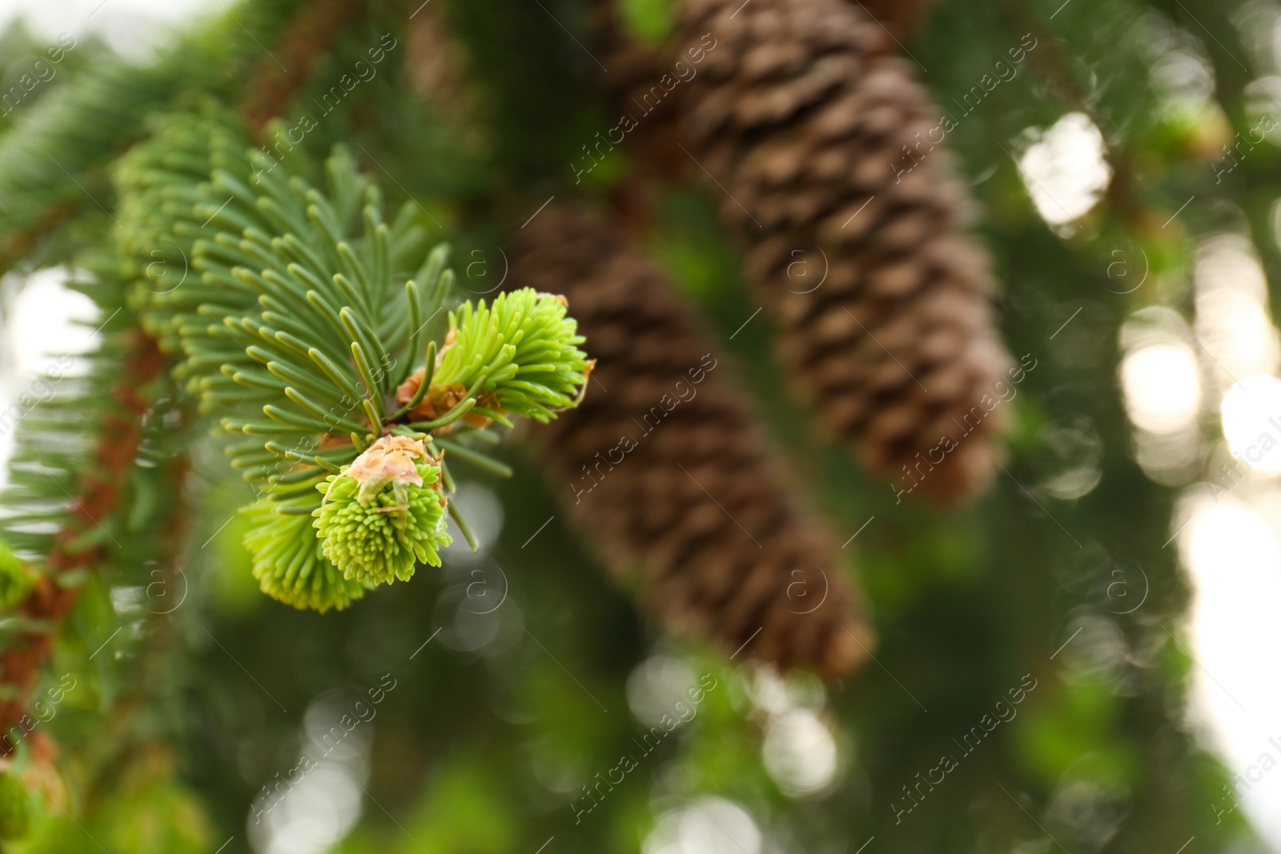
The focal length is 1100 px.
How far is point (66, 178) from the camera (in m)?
0.208
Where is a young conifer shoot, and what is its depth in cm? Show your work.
Location: (327, 350)
Edge pixels: (154, 123), (473, 546)
Size in pixels = √((473 - 154)² + (546 - 123)²) = 530 px
Actual size ≈ 6.6 cm
Distance from the camera = focal length × actual size / size in pixels = 1100 × 6.6 / 530 = 13.7 cm
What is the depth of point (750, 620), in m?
0.232
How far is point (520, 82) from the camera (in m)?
0.260
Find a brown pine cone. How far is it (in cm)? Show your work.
Location: (683, 465)
Edge pixels: (537, 215), (825, 672)
Size in pixels = √((825 - 537)² + (672 - 215)²) = 540 px
Actual size ≈ 11.8 cm
Distance from the camera = focal length × actual size / size in pixels = 1100 × 11.8 / 540 = 24.0 cm
